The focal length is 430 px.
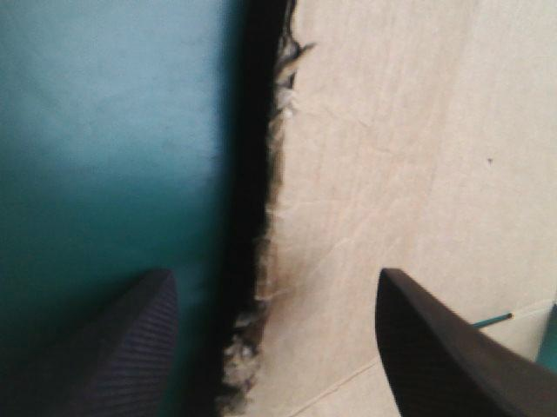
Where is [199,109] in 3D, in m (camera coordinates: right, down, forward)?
(-0.020, -0.021, 0.114)

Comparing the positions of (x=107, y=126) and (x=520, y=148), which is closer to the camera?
(x=107, y=126)

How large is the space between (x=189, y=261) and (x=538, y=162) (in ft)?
0.648

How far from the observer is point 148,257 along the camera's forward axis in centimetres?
11.6

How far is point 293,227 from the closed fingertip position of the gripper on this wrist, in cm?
2.3

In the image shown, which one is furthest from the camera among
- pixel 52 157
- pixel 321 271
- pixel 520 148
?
pixel 520 148

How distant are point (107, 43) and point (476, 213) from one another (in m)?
0.180

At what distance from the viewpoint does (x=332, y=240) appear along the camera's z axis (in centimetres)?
14.9

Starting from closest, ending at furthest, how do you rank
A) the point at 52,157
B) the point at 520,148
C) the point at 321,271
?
the point at 52,157 → the point at 321,271 → the point at 520,148

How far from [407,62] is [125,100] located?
9.9cm

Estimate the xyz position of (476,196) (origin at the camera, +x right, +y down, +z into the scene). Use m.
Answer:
(0.095, 0.005, 0.205)

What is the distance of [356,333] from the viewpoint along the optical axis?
17.3cm

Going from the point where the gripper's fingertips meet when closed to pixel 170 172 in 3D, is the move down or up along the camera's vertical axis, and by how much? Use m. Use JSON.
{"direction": "up", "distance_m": 0.035}

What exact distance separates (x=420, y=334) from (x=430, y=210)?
4.17 inches

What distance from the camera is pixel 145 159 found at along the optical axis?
0.359 feet

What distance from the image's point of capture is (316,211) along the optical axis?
5.43 inches

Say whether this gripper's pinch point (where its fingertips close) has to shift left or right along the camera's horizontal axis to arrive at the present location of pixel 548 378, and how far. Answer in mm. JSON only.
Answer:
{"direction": "right", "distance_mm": 42}

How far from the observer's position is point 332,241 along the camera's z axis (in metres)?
0.149

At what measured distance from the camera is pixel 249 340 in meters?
0.126

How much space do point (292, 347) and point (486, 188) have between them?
0.127m

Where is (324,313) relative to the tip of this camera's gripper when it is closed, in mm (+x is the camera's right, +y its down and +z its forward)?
(16, 12, 30)

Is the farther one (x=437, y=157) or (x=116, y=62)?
(x=437, y=157)

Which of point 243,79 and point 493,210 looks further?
point 493,210

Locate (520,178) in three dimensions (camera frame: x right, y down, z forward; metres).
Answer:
(0.126, -0.004, 0.224)

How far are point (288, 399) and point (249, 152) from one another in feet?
0.280

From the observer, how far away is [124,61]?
10.1 cm

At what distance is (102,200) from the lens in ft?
0.347
